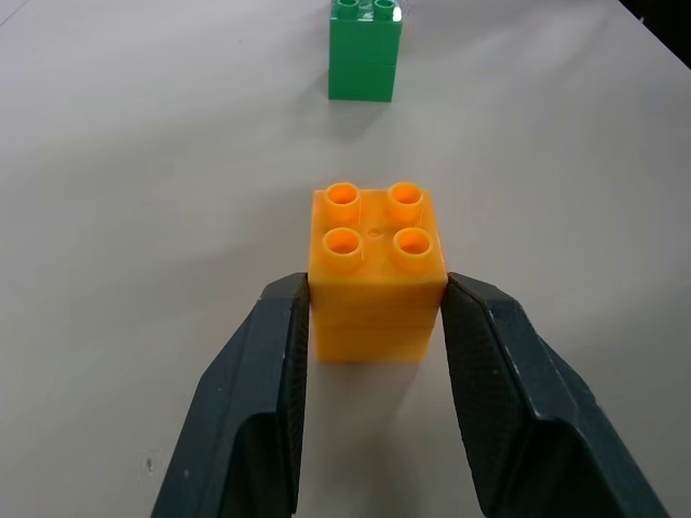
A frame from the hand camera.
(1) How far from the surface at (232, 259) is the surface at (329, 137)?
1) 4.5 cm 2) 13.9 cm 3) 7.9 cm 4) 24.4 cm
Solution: 3)
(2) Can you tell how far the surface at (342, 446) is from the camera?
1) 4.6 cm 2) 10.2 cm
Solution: 2)
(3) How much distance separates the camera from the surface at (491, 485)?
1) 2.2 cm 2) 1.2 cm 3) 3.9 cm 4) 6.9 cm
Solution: 4)
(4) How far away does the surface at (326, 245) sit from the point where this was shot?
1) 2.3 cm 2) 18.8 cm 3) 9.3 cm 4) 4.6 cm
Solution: 3)
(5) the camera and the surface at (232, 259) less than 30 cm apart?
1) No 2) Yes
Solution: 2)
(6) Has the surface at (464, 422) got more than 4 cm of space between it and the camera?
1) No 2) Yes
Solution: 2)
